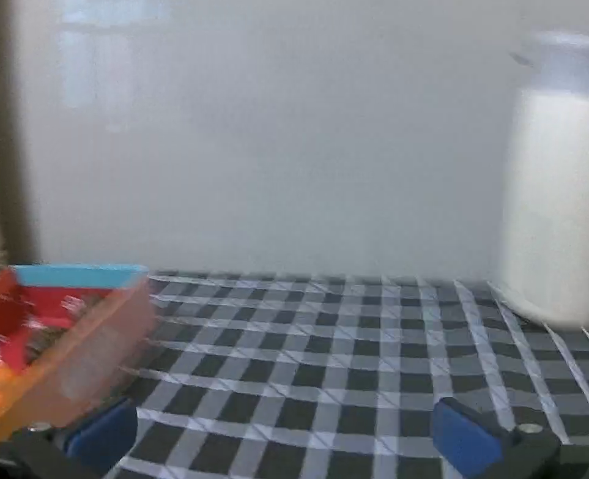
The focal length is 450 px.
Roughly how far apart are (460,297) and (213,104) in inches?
13.83

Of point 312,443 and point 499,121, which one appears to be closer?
point 312,443

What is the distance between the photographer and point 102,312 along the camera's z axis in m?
0.295

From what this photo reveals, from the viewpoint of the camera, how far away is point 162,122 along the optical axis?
54.0cm

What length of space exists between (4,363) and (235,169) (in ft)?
1.092

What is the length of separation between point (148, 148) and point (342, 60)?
260mm

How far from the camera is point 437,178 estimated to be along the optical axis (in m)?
0.486

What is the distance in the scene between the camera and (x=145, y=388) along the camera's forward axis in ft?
0.989

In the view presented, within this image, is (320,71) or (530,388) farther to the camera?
(320,71)

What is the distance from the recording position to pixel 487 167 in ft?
1.540

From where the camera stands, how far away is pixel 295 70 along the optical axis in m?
0.491

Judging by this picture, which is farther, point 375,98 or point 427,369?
point 375,98

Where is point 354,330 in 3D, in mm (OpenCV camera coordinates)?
(52, 77, 385)

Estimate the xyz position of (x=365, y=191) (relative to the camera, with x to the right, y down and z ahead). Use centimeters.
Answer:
(7.9, -5.4, 50.8)

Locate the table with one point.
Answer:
(327, 356)

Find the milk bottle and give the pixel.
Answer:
(566,209)

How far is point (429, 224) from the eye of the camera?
500mm

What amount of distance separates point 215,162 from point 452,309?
0.317m

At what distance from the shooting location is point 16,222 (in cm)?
63.4
